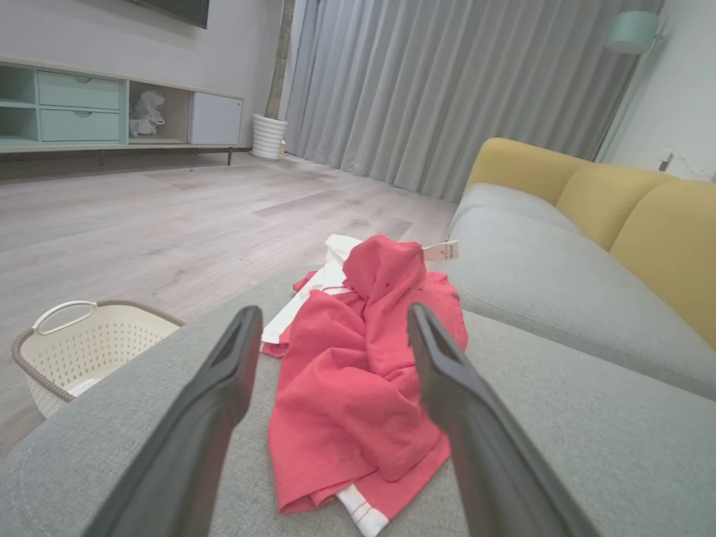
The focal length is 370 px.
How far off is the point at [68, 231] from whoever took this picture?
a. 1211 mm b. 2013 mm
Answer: a.
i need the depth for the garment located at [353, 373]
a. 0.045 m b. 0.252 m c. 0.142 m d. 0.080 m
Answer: b.
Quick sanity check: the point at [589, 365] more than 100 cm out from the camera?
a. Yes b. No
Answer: b.
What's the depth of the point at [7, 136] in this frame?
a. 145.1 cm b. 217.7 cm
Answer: a.
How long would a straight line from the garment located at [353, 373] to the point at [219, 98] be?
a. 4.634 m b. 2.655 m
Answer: b.
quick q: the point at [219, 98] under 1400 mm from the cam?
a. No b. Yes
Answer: a.
